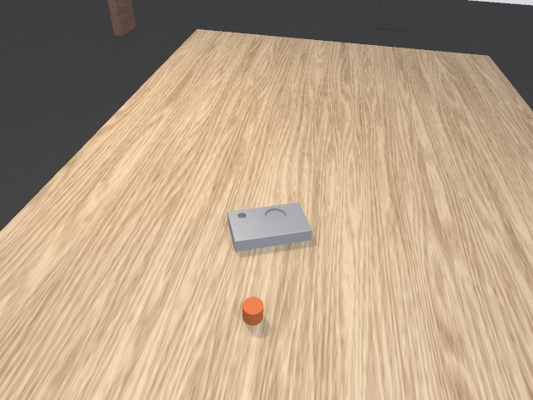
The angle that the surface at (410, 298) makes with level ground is 0 deg.
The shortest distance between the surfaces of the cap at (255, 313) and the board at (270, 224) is 0.08 meters.
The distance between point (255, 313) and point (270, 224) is 0.13 meters.
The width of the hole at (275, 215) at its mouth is 0.03 meters.
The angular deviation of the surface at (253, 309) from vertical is 88 deg.
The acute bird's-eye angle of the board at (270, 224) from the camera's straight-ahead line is 74 deg.
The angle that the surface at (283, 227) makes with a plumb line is 90 deg.
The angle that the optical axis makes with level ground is 39 deg.
